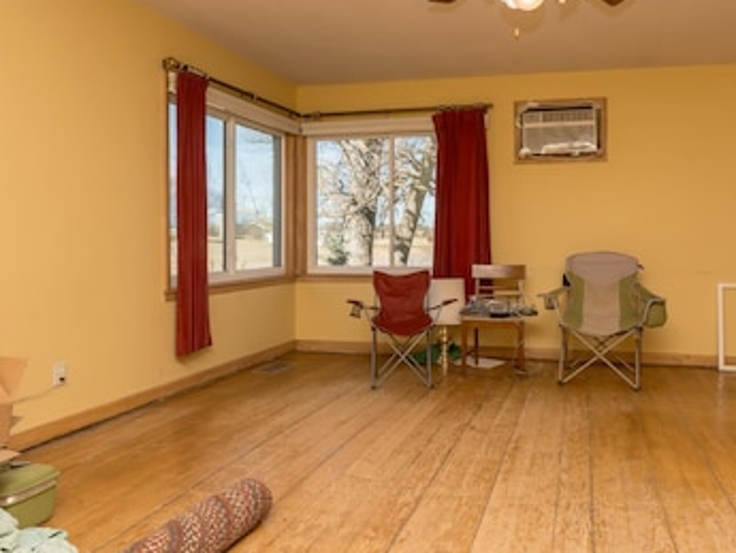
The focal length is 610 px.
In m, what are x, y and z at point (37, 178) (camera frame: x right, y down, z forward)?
(-1.54, -0.48, 3.15)

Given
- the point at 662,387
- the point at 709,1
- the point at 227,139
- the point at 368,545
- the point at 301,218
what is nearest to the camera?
the point at 368,545

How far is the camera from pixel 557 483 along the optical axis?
251 centimetres

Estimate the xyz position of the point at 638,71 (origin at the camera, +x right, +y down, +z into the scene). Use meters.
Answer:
(2.15, -1.62, 4.49)

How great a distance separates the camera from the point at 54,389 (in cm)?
329

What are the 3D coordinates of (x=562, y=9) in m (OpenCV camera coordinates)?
(1.16, -1.59, 3.41)

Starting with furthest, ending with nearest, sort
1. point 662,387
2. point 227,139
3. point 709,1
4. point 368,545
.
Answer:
point 227,139, point 662,387, point 709,1, point 368,545

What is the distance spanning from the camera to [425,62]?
461 cm

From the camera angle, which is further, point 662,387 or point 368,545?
point 662,387

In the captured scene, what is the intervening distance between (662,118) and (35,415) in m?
4.46

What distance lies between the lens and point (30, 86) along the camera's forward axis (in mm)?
3071

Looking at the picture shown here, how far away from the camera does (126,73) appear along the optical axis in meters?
3.61

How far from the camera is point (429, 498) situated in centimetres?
243

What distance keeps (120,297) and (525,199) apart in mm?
3011

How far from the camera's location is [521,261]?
4946 millimetres

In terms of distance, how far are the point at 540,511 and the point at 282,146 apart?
3.97 m

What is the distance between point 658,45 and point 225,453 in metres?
3.70

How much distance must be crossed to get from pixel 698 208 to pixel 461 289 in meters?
1.96

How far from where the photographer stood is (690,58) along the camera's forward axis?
4180 mm

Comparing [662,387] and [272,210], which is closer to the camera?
[662,387]

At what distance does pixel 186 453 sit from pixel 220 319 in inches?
63.8

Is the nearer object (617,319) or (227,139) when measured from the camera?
(617,319)

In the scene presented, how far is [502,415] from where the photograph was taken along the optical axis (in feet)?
11.4
